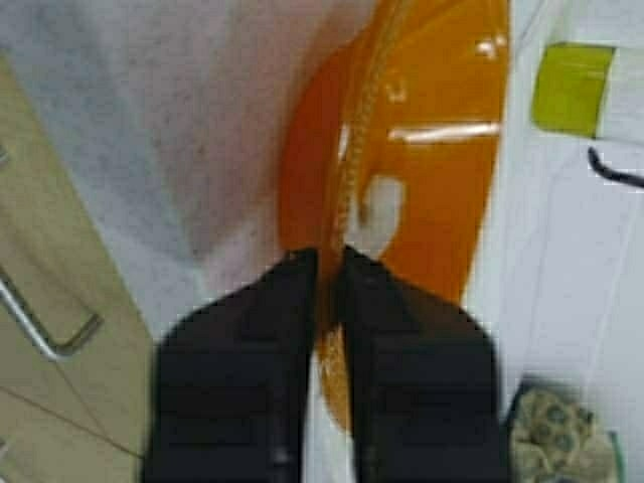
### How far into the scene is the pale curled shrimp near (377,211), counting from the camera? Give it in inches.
Somewhere near 10.8 in.

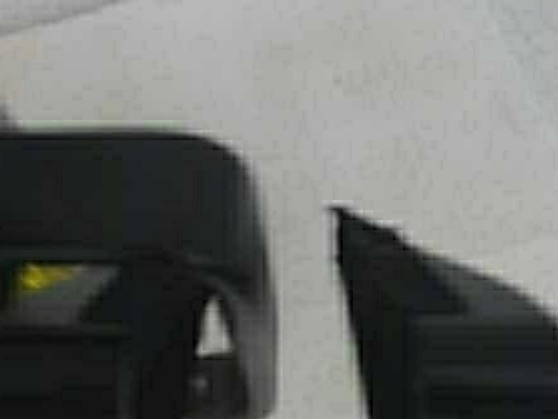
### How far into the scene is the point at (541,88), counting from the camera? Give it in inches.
Somewhere near 10.3 in.

